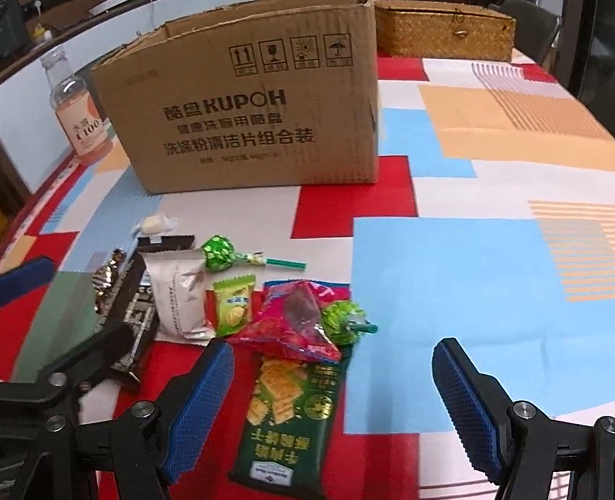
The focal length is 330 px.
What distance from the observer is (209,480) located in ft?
0.478

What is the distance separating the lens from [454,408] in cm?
8.8

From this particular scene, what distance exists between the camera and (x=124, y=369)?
0.608 ft

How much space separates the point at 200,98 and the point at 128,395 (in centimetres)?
22.0

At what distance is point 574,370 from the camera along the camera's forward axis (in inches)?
5.71

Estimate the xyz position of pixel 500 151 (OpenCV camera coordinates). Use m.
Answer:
(0.197, -0.103, 0.290)

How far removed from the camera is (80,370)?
0.104 m

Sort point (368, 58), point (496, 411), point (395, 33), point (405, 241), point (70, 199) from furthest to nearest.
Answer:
point (395, 33)
point (70, 199)
point (405, 241)
point (368, 58)
point (496, 411)

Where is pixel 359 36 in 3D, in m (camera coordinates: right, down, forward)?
(0.030, -0.135, 0.177)

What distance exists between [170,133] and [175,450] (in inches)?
10.15

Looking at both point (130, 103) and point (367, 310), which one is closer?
point (367, 310)

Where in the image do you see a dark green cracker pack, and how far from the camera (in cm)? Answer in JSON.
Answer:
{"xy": [288, 419], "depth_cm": 15.5}

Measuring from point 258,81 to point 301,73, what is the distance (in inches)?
1.24

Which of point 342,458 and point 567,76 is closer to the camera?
point 342,458

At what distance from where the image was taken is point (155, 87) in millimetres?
221

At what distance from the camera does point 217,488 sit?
143 mm

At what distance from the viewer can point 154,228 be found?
28.1cm

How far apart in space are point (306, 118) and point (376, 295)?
0.137 meters
